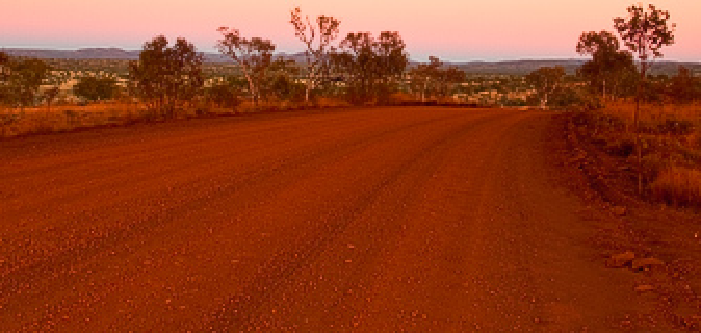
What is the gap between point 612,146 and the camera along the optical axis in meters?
16.5

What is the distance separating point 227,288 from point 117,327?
1.13 meters

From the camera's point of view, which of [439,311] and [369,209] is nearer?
[439,311]

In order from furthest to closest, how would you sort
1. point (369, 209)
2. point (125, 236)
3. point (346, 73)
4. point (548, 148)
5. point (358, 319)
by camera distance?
point (346, 73) → point (548, 148) → point (369, 209) → point (125, 236) → point (358, 319)

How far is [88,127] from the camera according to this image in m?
20.5

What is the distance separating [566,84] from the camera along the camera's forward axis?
208 ft

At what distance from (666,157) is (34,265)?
11.9 meters

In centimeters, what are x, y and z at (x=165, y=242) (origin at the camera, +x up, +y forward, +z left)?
(-82, 728, 200)

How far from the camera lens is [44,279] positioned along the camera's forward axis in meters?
6.01

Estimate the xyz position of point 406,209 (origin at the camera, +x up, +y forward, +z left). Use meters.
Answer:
(-0.59, 9.34, -0.77)

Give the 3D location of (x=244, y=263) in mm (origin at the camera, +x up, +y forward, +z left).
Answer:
(-952, 6661, 1050)

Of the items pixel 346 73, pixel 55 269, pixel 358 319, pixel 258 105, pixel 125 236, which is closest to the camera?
pixel 358 319

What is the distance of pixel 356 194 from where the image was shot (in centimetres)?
1019

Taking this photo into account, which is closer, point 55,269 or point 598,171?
point 55,269

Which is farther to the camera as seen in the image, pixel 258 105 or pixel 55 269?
pixel 258 105

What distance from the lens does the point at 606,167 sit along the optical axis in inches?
547

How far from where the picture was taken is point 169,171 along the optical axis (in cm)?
1168

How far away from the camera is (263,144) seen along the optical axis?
52.0ft

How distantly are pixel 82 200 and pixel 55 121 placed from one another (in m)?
12.9

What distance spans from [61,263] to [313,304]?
2615 mm

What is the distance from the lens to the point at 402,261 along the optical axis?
6.91 metres

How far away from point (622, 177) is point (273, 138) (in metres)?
8.59

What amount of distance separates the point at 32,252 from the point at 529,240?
545 cm
